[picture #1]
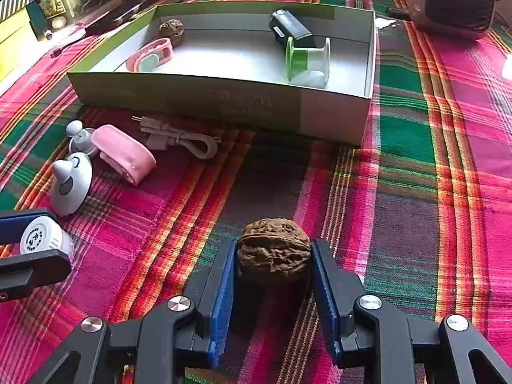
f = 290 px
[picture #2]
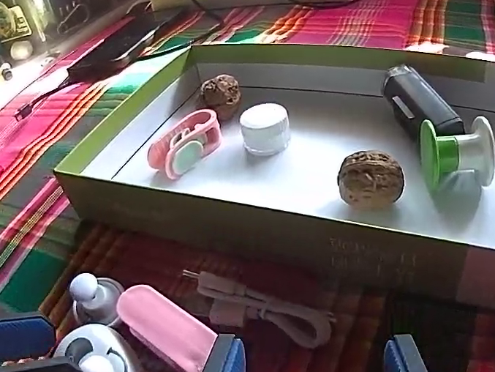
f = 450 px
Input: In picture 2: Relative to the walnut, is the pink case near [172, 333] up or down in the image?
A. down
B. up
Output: A. down
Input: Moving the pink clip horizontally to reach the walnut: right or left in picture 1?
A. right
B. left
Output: A. right
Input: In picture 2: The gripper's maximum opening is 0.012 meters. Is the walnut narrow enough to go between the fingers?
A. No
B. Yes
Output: A. No
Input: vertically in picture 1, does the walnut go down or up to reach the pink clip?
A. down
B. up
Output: B. up
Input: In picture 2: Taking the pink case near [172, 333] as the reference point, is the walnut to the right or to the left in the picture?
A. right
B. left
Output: A. right
